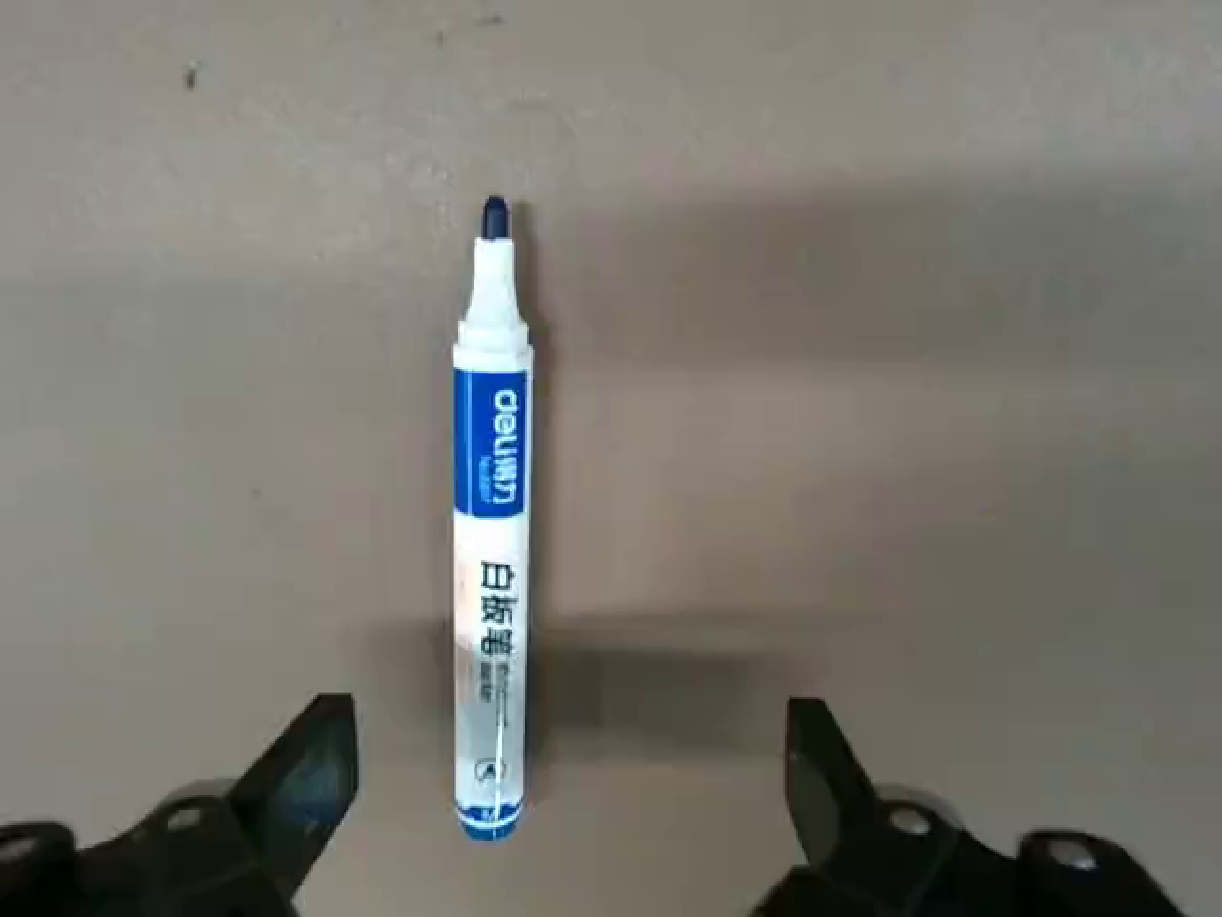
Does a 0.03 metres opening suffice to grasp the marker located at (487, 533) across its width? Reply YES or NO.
YES
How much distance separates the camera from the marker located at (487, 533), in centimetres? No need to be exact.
14 centimetres.
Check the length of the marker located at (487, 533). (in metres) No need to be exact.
About 0.13 metres.
